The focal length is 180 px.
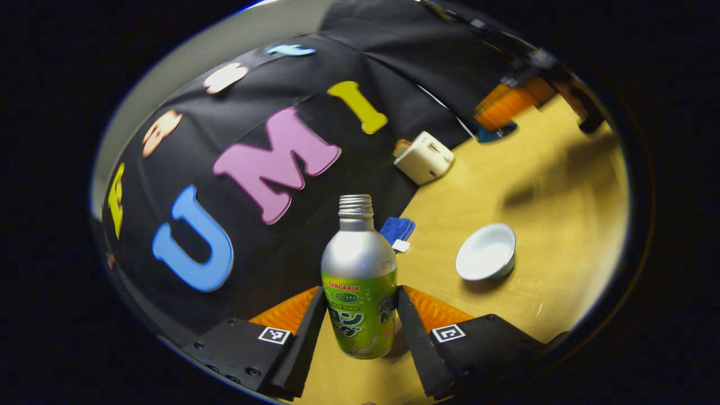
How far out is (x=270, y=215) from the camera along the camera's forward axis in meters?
0.496

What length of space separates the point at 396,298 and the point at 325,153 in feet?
1.835

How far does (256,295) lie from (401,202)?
2.105ft

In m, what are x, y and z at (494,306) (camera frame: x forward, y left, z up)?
(0.122, -0.142, -0.122)

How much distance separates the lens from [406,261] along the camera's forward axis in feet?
1.215

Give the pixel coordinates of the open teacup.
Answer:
[485, 253]

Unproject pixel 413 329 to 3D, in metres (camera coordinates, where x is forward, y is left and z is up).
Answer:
(0.074, -0.029, -0.078)

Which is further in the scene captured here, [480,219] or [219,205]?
[219,205]

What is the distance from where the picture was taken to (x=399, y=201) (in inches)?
26.42

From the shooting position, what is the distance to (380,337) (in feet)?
0.366

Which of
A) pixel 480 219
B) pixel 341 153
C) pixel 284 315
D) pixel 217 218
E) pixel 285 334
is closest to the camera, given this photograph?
pixel 285 334

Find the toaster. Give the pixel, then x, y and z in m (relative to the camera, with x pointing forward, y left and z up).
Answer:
(423, 157), at (0.592, -0.223, 0.193)

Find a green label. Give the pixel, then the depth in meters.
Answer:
(360, 311), 0.106 meters

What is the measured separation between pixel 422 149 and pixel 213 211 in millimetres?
743

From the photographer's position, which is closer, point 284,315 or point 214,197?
point 284,315

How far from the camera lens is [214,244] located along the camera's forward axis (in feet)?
1.354

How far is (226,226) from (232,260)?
121 millimetres

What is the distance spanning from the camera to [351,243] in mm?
116

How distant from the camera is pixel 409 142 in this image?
2.158ft

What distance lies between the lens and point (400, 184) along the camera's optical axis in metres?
0.685
